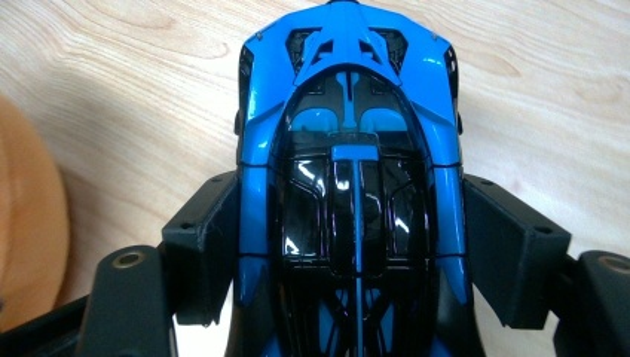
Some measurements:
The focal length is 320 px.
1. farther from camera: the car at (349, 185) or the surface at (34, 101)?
The surface at (34, 101).
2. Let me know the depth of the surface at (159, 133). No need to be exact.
17 centimeters.
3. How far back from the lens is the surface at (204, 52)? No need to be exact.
18 centimeters.
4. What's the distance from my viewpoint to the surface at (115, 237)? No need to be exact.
16 centimeters.
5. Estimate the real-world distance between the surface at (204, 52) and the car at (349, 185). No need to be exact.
15 centimeters.
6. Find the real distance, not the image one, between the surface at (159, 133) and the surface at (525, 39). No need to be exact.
20 centimeters.
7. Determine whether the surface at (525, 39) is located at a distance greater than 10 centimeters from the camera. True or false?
True.
